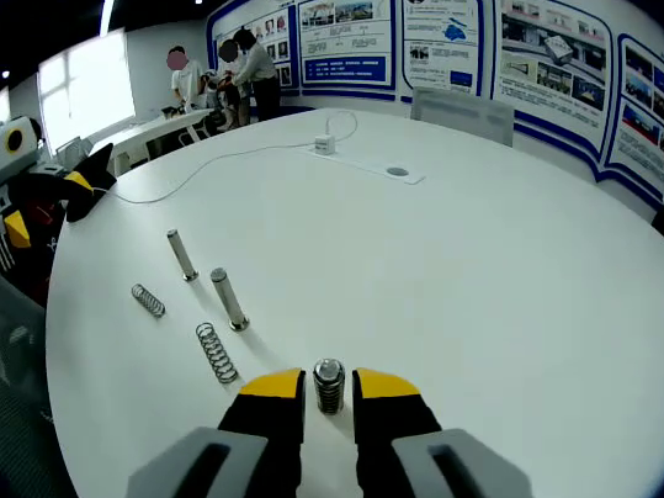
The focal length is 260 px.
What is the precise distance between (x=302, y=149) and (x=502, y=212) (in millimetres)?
434

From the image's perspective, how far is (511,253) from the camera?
10.27 inches

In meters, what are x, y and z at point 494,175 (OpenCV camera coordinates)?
(0.344, -0.155, 0.457)

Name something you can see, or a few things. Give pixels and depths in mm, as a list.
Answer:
- pin [325,385]: 112 mm

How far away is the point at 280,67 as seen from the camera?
8.542 feet

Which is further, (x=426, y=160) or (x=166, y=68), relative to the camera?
(x=166, y=68)

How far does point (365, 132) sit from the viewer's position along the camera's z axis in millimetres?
693

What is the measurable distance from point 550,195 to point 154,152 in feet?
11.245

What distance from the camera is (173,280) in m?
0.237

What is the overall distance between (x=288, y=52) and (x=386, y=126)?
8.537ft

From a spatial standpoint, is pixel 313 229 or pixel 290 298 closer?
pixel 290 298

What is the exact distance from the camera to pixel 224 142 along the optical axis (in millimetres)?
688

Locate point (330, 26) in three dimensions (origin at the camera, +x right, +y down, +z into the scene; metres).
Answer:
(-0.007, -2.219, 1.889)

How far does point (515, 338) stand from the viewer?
0.173m

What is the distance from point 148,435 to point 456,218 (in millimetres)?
400

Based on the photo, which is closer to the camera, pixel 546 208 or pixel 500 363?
pixel 500 363

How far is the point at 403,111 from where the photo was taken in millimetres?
2020

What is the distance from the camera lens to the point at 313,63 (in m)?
2.293
